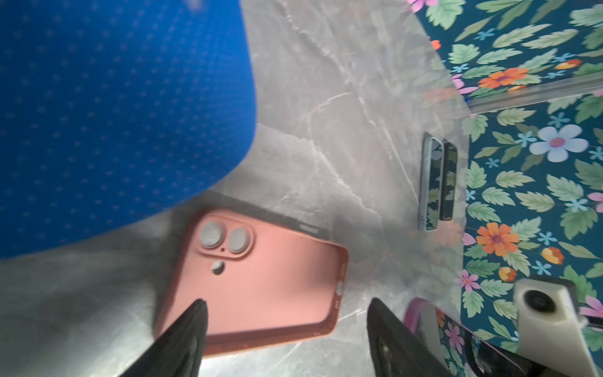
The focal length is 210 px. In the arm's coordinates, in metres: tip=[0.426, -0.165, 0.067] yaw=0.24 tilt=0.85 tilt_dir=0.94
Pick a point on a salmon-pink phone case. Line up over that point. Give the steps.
Salmon-pink phone case: at (267, 275)
Going straight down, the gripper lands at: (235, 280)
Error right in the picture ≈ 0.024 m
Error up in the picture ≈ -0.003 m
Picture right, in the arm's axes = (cos(yaw), sin(yaw)) = (cos(0.24), sin(0.24)) = (0.971, 0.238)
Picture up, in the arm's axes = (-sin(yaw), cos(yaw)) = (-0.238, 0.971)
Move = error right × picture right + error up × picture up = 0.024 × (0.971, 0.238) + (-0.003) × (-0.238, 0.971) = (0.024, 0.003) m
Target = tip + move = (0.426, -0.165) + (0.024, 0.003) = (0.450, -0.162) m
Distance to move = √(0.024² + 0.003²) = 0.024 m
Lined up before moving (within 0.02 m)? 0.024 ≥ 0.02, so no
